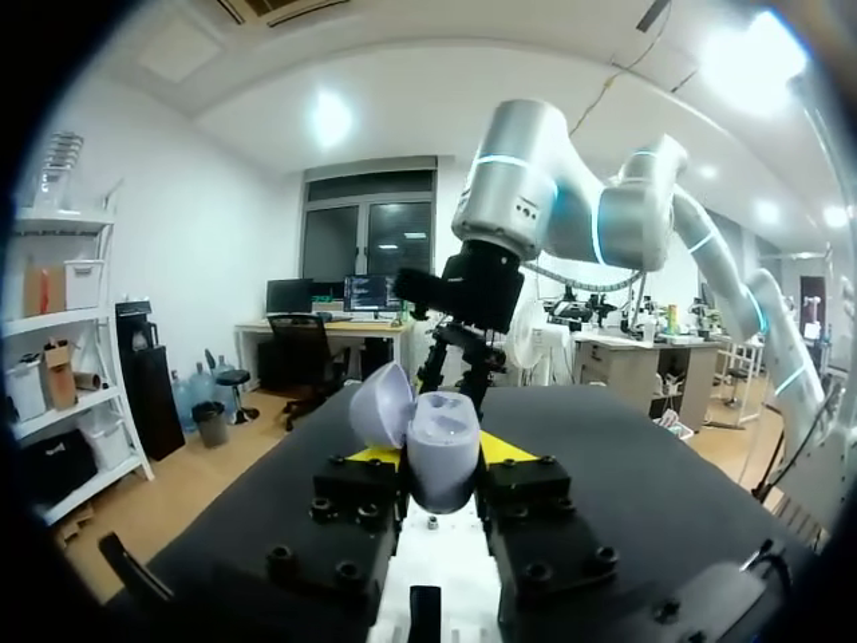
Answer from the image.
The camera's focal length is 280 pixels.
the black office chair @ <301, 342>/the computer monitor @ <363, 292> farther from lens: computer monitor
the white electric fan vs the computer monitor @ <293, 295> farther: computer monitor
